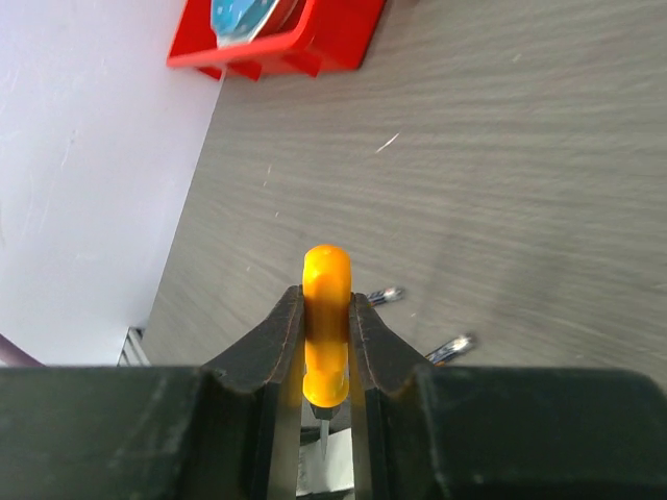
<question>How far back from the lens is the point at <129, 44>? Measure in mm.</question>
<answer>Estimated at 625 mm.</answer>
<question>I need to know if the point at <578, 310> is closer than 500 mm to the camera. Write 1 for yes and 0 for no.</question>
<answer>1</answer>
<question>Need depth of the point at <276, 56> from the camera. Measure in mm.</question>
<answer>I'd say 409 mm.</answer>
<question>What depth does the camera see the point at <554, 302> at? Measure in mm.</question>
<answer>About 217 mm from the camera.</answer>
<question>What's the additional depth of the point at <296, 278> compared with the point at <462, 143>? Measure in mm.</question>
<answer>The gap is 109 mm.</answer>
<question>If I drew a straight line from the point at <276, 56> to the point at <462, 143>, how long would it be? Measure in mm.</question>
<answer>Close to 227 mm.</answer>
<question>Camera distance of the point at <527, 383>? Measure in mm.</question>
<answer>Approximately 33 mm.</answer>
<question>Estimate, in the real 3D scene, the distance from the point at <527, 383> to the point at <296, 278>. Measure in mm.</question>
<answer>Estimated: 364 mm.</answer>
